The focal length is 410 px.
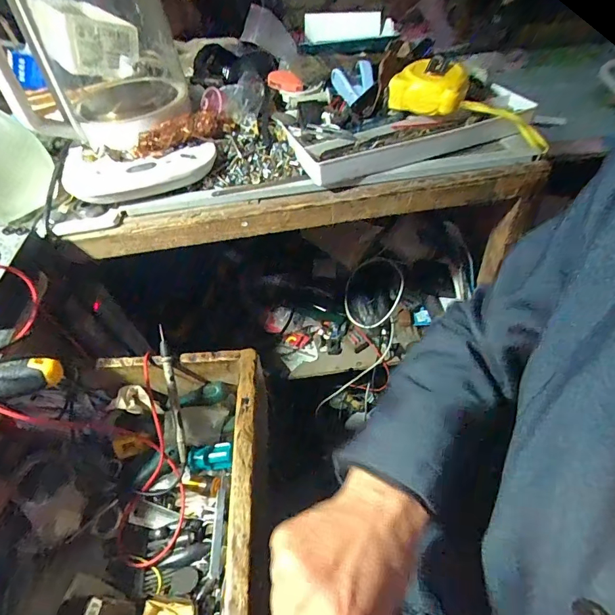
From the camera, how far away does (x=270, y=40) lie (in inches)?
19.43

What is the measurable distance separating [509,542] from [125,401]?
387 mm

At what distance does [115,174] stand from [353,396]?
26.42 inches

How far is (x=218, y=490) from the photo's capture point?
449 mm

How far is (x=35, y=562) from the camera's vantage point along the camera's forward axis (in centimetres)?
39.2

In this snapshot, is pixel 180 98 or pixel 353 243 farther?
pixel 353 243

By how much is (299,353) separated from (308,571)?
548 millimetres

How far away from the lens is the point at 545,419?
253 millimetres

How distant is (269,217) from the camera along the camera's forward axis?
0.448 m

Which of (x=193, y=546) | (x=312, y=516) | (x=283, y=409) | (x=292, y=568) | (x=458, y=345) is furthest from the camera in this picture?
(x=283, y=409)

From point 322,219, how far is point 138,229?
203mm

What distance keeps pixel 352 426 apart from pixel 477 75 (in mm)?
718

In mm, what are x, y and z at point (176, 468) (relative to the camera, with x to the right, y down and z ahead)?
(-140, 172, 437)

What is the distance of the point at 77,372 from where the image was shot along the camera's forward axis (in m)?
0.497

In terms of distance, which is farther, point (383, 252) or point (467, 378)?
point (383, 252)

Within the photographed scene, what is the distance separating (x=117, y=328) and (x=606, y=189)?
530mm

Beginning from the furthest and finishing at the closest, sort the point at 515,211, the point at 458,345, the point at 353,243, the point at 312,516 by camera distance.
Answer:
the point at 353,243 > the point at 515,211 > the point at 458,345 > the point at 312,516

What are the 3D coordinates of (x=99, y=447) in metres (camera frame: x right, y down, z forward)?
(-0.229, 0.154, 0.449)

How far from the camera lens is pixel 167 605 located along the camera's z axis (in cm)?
38.2

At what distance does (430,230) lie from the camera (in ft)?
2.279

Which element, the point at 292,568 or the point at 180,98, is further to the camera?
the point at 180,98

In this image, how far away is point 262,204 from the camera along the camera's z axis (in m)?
0.447

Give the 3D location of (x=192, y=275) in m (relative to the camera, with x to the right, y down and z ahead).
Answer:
(-0.221, -0.061, 0.787)
